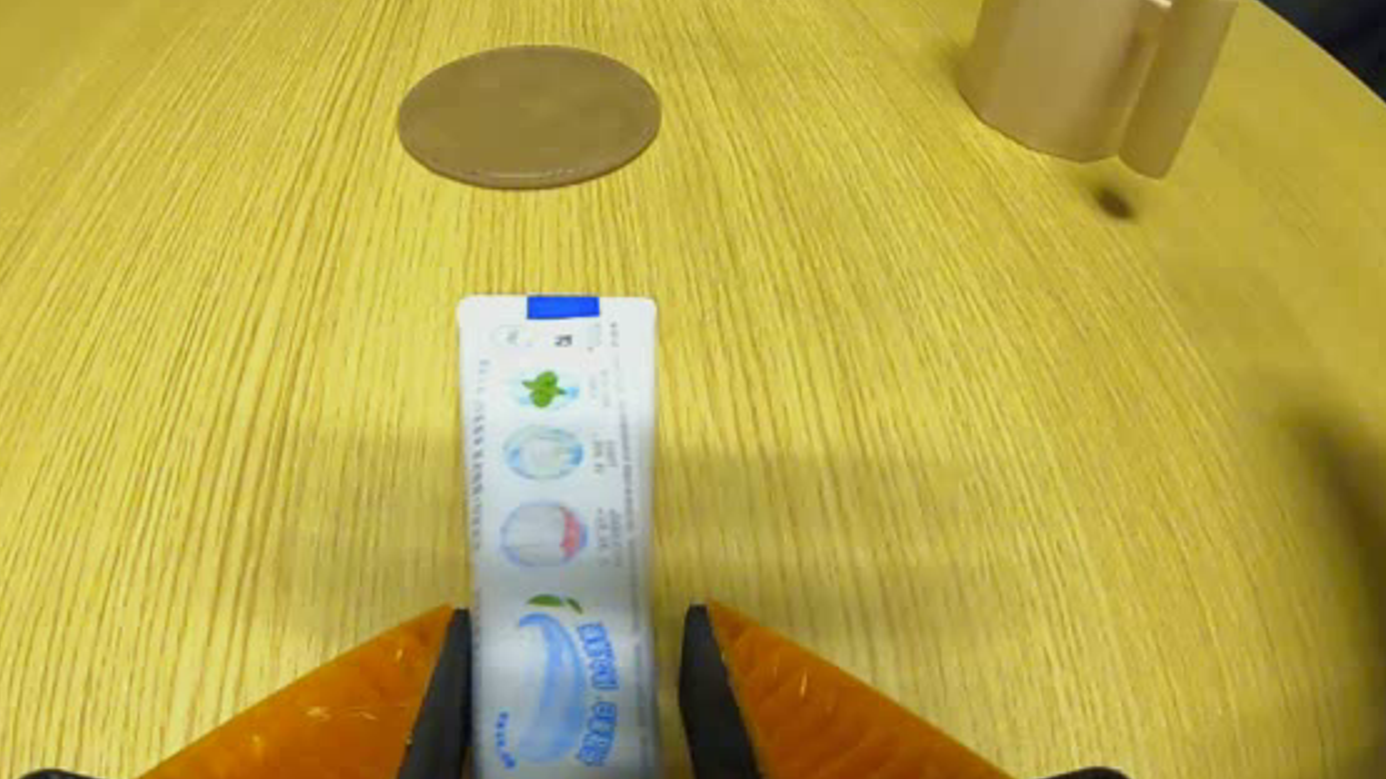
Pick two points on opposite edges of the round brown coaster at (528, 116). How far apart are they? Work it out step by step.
True size ≈ 9.0 cm
Edges: (398, 118), (660, 118)
Size in pixels = 660 − 398 = 262 px
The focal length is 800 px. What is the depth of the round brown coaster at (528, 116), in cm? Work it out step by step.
Depth = focal length × true size / size in pixels = 800 × 9.0 / 262 = 27.5 cm
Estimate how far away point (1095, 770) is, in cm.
6.6
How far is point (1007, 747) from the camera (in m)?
0.123
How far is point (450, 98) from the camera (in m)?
0.271
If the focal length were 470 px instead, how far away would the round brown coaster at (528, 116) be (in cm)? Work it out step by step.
Depth = focal length × true size / size in pixels = 470 × 9.0 / 262 = 16.1 cm
